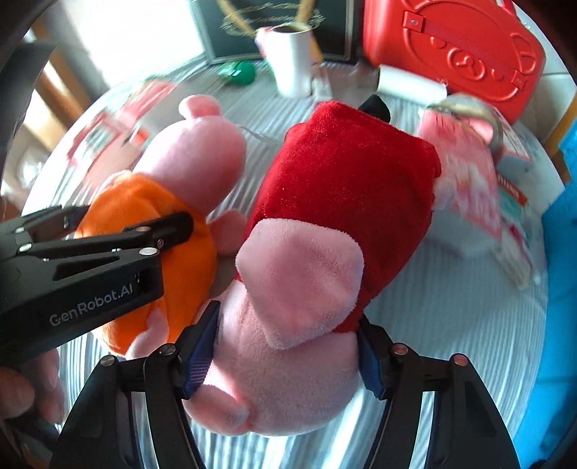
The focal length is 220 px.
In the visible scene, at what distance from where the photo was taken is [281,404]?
7.4cm

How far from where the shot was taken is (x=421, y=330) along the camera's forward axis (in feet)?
0.465

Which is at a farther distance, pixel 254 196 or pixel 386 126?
pixel 254 196

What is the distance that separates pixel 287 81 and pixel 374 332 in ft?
0.932

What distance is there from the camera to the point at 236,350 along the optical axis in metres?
0.084

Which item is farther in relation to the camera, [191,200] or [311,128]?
[191,200]

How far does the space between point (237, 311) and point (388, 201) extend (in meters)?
0.083

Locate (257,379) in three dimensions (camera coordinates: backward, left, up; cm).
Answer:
(-7.7, 1.1, -5.3)

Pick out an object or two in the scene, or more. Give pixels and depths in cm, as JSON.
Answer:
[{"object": "red-dressed pink pig plush", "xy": [324, 216], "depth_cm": 9.1}]

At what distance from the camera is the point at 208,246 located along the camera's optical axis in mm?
141

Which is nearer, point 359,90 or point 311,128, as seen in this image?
point 311,128

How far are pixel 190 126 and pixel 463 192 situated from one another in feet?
0.652

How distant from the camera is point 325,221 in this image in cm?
9.1

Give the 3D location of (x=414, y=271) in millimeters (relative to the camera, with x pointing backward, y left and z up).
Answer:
(-158, -105, -20)

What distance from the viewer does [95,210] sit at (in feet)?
0.310

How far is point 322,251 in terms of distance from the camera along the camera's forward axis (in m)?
0.084

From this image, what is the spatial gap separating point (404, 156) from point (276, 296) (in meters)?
0.091

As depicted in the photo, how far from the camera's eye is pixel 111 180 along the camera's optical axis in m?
0.114
